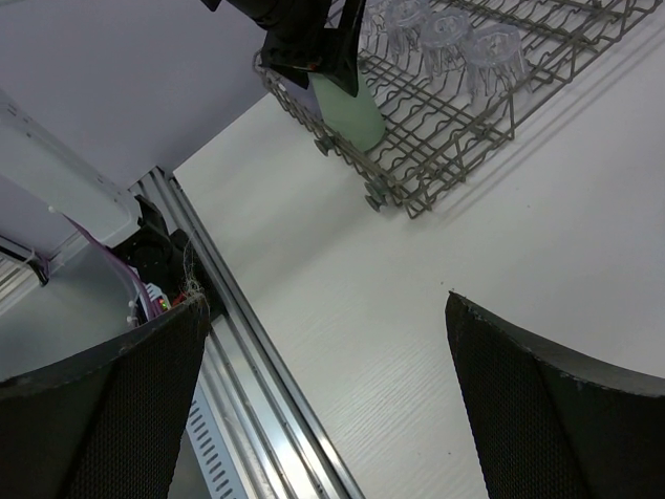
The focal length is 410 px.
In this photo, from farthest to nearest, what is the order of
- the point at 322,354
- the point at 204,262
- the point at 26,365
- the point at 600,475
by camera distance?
the point at 26,365 → the point at 204,262 → the point at 322,354 → the point at 600,475

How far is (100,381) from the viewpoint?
80mm

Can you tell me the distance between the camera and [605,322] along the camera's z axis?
1.281ft

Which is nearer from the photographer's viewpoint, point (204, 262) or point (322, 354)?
point (322, 354)

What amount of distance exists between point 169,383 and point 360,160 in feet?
1.42

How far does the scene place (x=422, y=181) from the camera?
0.52 meters

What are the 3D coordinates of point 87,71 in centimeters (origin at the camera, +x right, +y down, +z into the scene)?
(-40.5, -29.4, 66.8)

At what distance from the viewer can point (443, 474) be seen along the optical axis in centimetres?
38.2

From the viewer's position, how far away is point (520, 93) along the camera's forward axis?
1.842 ft

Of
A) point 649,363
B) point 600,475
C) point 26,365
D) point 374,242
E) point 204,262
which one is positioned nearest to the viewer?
point 600,475

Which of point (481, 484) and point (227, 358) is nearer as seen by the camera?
point (481, 484)

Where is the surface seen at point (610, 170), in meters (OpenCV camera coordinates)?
(0.315, -0.090, 0.461)

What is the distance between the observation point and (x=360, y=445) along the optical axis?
16.63 inches

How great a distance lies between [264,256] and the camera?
597 mm

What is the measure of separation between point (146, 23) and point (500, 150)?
23.50 inches

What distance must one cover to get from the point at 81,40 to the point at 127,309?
43.3 cm

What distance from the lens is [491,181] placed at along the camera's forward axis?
0.51 metres

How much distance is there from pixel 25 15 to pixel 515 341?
781mm

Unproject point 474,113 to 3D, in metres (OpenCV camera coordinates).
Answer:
(0.201, -0.193, 0.579)

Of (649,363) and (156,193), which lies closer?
(649,363)

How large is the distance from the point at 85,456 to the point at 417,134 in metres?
0.59

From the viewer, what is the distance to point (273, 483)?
436 mm

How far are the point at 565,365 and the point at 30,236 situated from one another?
93.1 cm
